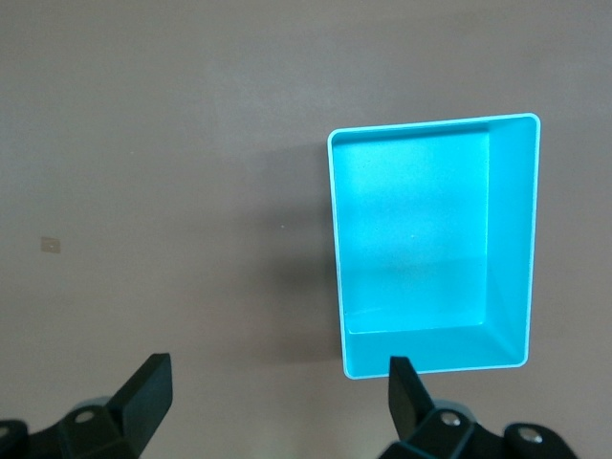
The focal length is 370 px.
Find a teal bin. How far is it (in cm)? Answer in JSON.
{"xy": [507, 238], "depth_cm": 49.0}
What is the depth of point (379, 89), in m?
0.504
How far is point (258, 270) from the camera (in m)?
0.561
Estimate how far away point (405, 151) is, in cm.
51.9
